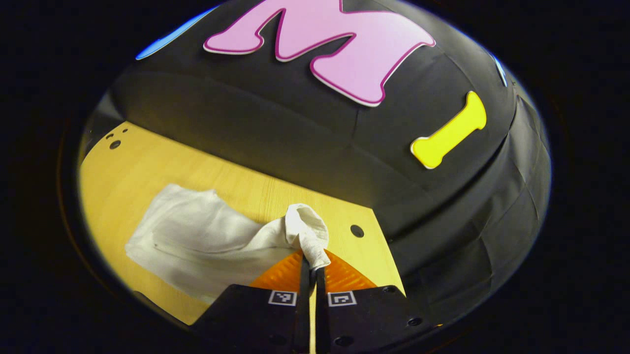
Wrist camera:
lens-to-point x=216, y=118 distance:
23.7 cm
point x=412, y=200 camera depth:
50.2 cm
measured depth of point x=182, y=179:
28.7 cm
